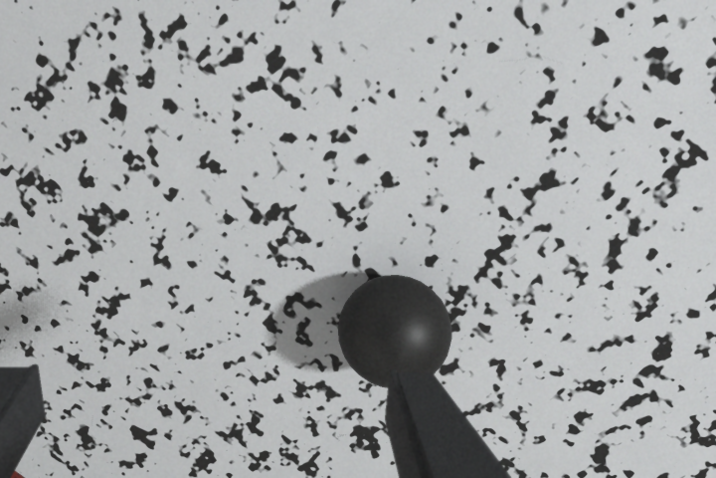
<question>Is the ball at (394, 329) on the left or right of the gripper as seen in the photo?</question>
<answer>right</answer>
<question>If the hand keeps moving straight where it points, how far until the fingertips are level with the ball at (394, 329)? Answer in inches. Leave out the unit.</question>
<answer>3.3</answer>
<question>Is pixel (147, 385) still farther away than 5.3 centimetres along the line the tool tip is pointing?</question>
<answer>Yes</answer>
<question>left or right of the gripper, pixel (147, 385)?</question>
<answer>left</answer>
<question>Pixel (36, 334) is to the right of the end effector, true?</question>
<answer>No</answer>
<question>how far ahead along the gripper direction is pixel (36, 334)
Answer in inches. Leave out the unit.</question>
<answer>5.4</answer>
